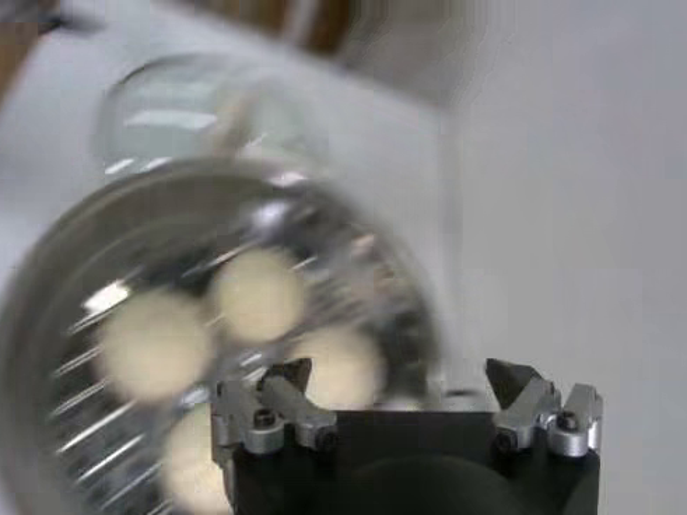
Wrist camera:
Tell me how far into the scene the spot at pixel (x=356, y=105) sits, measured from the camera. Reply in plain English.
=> In camera coordinates, the spot at pixel (x=356, y=105) has a depth of 69 centimeters.
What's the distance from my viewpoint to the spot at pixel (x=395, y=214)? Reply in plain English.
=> The distance from the camera to the spot at pixel (x=395, y=214) is 64 centimeters.
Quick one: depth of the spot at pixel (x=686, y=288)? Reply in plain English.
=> From where the picture was taken, the spot at pixel (x=686, y=288) is about 38 centimeters away.
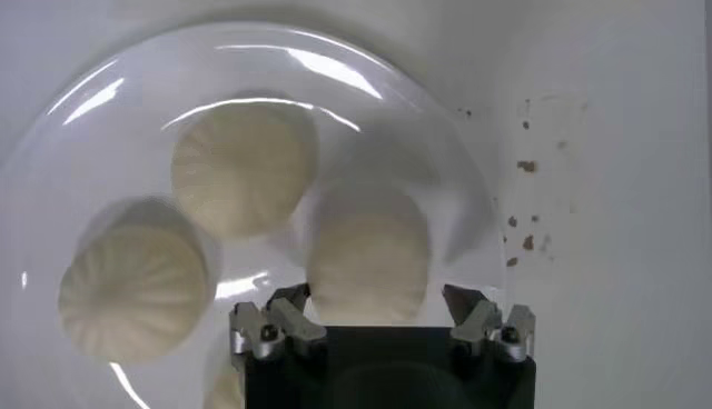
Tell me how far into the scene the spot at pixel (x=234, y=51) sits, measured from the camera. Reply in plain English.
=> In camera coordinates, the spot at pixel (x=234, y=51) has a depth of 22 centimeters.
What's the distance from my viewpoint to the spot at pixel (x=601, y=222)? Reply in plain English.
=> The distance from the camera to the spot at pixel (x=601, y=222) is 28 centimeters.
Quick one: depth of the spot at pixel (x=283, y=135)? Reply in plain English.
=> From where the picture was taken, the spot at pixel (x=283, y=135) is about 23 centimeters away.
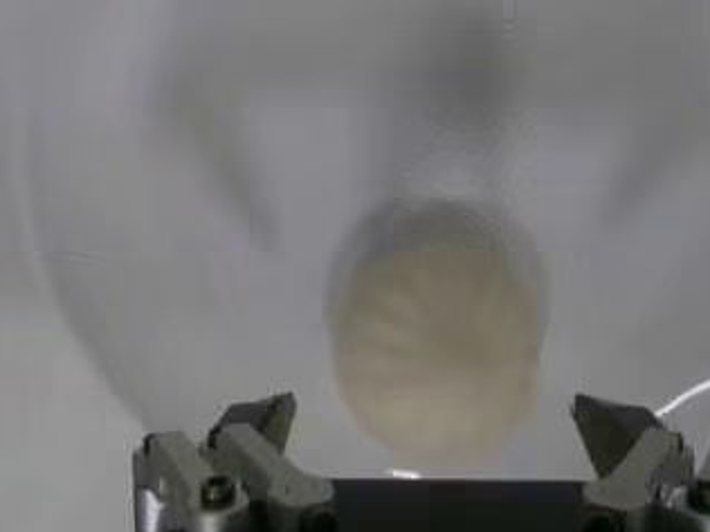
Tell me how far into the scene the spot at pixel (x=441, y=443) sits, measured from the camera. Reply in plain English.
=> In camera coordinates, the spot at pixel (x=441, y=443) has a depth of 30 centimeters.
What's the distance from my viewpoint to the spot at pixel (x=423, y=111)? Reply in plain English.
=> The distance from the camera to the spot at pixel (x=423, y=111) is 30 centimeters.
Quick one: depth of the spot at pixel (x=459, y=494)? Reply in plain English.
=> From where the picture was taken, the spot at pixel (x=459, y=494) is about 17 centimeters away.
